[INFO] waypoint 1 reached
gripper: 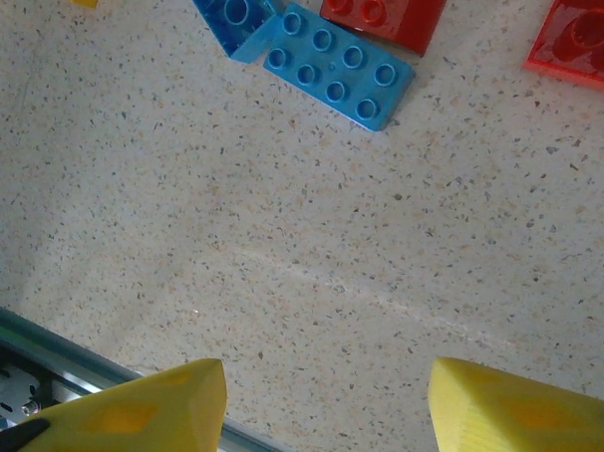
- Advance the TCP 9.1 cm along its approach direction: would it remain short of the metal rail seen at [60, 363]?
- Yes.
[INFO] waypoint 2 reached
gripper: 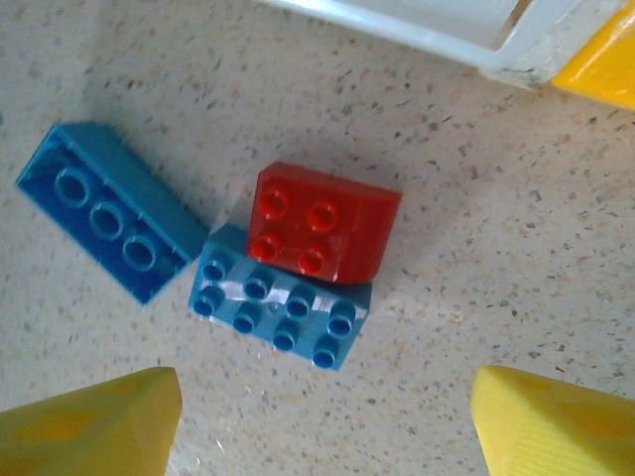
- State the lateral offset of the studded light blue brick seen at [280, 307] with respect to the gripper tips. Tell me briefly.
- Just about 1.6 cm left.
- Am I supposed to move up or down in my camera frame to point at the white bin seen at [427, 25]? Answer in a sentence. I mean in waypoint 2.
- Shift up.
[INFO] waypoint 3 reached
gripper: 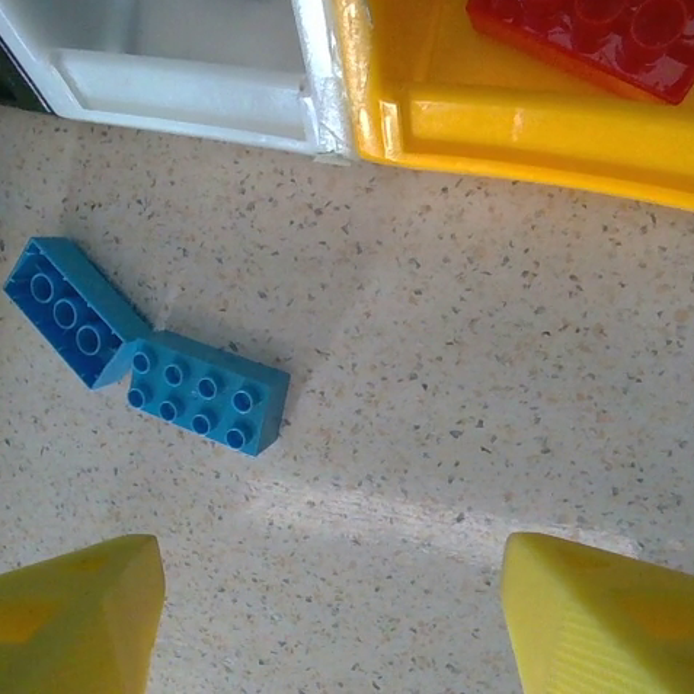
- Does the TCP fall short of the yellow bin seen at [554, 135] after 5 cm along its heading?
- Yes.
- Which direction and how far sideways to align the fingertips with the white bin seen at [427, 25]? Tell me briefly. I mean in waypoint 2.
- Estimate: 2.3 cm right.
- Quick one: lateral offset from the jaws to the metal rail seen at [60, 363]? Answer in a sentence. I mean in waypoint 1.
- It comes to 22.6 cm left.
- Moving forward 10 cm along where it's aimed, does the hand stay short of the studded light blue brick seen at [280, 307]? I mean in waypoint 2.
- No.
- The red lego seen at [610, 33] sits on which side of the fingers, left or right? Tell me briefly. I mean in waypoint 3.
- Right, no doubt.
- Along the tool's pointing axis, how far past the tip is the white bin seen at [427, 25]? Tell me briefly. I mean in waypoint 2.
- Approximately 3.4 cm.
